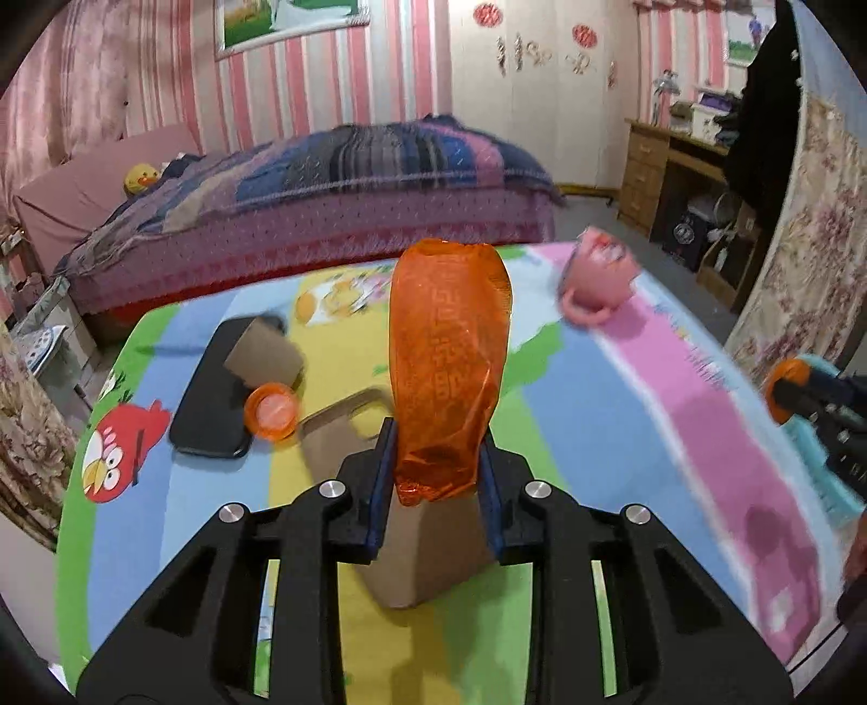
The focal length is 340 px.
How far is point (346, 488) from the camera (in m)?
0.076
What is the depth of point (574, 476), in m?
0.193
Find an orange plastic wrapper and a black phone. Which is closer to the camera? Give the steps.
Orange plastic wrapper: pixel (450, 307), depth ≈ 10.7 cm
Black phone: pixel (209, 427), depth ≈ 21.1 cm
Comparison: 10.7 < 21.1
Answer: orange plastic wrapper
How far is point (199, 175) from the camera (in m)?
1.338
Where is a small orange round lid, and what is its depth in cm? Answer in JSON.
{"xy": [272, 407], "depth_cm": 22.0}
